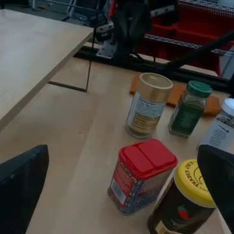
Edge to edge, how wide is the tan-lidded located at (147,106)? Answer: 5.5 centimeters.
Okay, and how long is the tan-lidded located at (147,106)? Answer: 12.1 centimeters.
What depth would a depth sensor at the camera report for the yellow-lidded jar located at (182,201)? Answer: 20.1 centimeters.
